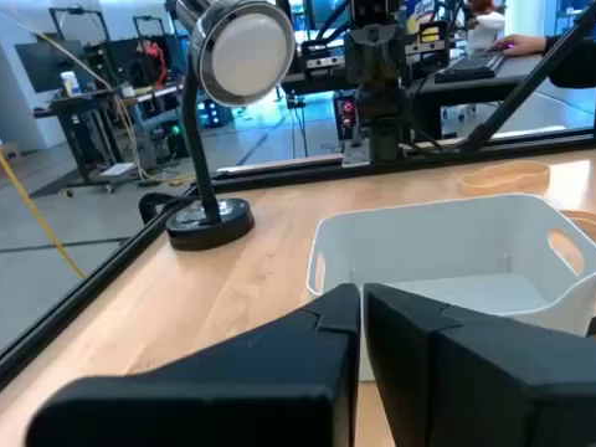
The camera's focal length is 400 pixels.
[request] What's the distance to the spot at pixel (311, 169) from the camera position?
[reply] About 75.4 centimeters from the camera.
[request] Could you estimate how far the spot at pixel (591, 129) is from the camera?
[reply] The depth is 65.7 centimeters.
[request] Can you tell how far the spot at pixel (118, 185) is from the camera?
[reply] 422.5 centimeters or so.
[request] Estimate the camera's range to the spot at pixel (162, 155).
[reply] Around 439.7 centimeters.
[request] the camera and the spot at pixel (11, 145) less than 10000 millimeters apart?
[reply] yes
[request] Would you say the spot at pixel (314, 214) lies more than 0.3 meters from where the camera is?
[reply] yes
